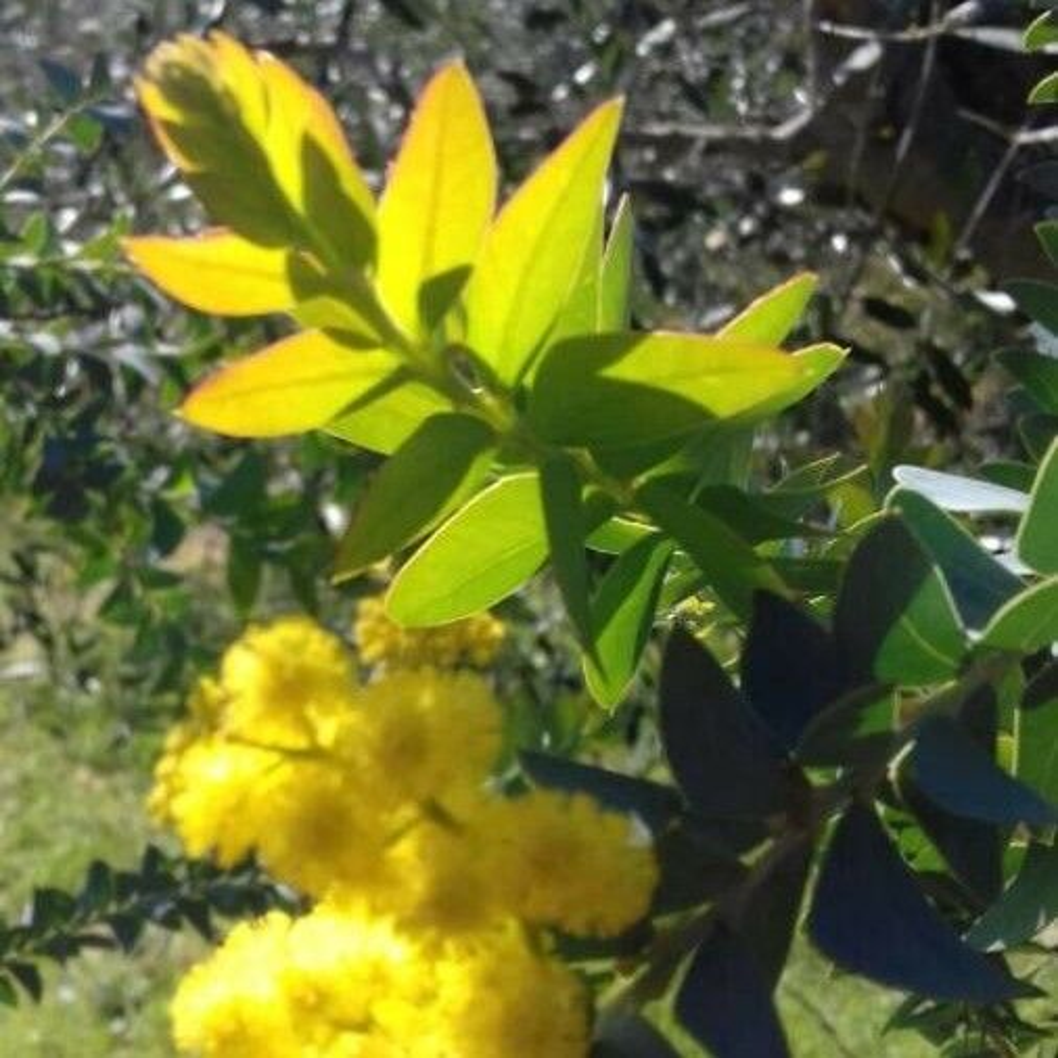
Prompt: Planning a pinch grasp on the fluffy yellow flower ball at (571, 862): how wide is it? Answer in mm. Just the number.
Response: 12

Prompt: Of the two, the yellow flower cluster at (425, 640) and the fluffy yellow flower ball at (571, 862), which is closest to the camera?
Response: fluffy yellow flower ball

Prompt: What's the green leaf at (663, 385)'s width? Answer in mm. Just the number.
Response: 7

Prompt: Estimate the distance between the camera and the olive-green leaf at (567, 540). Answer in mm. Just the number.
Response: 253

Prompt: What's the z-distance of the shaded leaf at (893, 923) from the camera? Answer in mm. Just the number.
Response: 249

Prompt: Measure the yellow flower cluster at (425, 640) for me, longest side. Answer in mm. Just the number.
Response: 12

